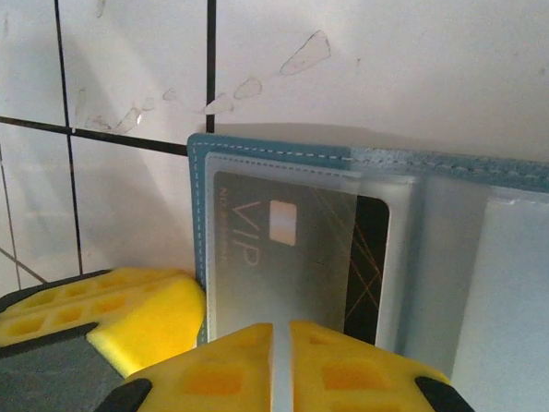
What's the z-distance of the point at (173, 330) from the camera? Roughly 4.6 inches from the viewpoint.
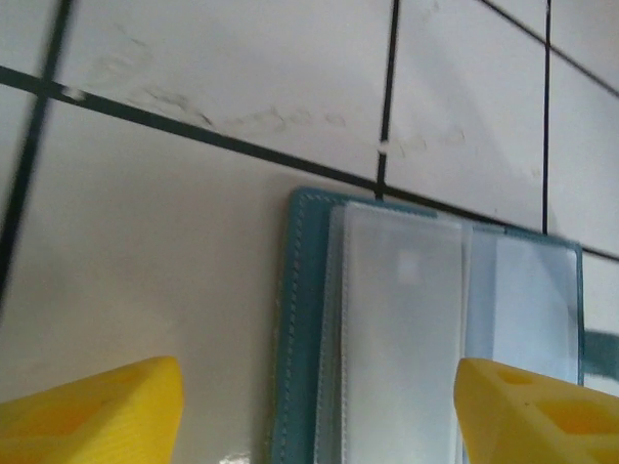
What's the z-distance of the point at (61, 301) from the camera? Roughly 3.6 inches from the viewpoint.
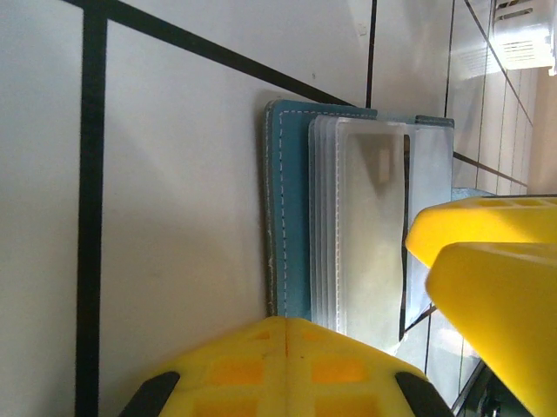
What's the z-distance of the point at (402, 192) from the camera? Roughly 5.1 inches from the viewpoint.
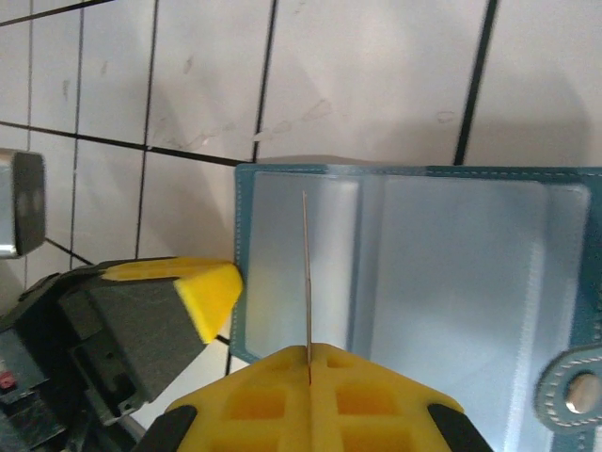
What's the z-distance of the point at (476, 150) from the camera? Roughly 5.1 inches from the viewpoint.
